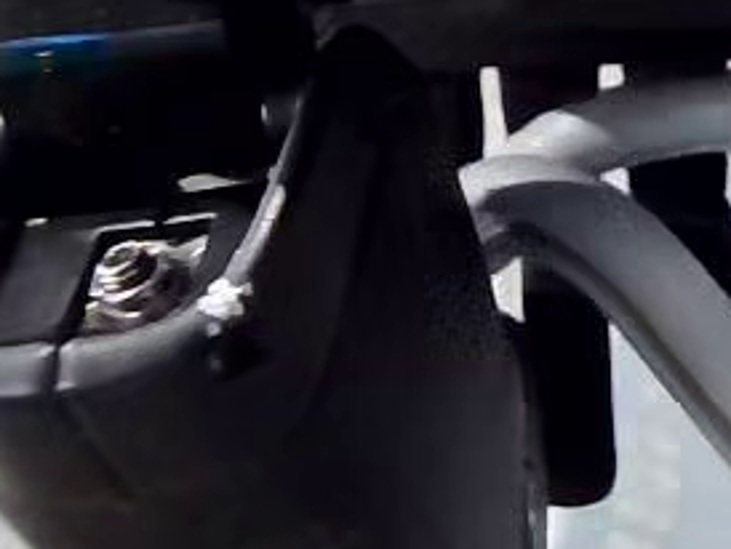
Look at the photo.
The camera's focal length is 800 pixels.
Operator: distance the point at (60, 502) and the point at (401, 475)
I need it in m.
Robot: 0.023 metres.
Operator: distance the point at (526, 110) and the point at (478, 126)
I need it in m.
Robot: 0.007 metres.
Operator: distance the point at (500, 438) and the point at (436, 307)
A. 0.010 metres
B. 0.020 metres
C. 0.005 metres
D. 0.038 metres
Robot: B
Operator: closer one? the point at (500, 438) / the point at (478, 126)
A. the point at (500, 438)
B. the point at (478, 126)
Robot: A
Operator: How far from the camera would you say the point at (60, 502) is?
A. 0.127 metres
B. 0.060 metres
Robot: B
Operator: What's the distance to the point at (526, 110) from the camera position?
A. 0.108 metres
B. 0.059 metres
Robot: A
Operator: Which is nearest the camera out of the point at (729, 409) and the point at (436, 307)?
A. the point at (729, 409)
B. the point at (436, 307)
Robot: B
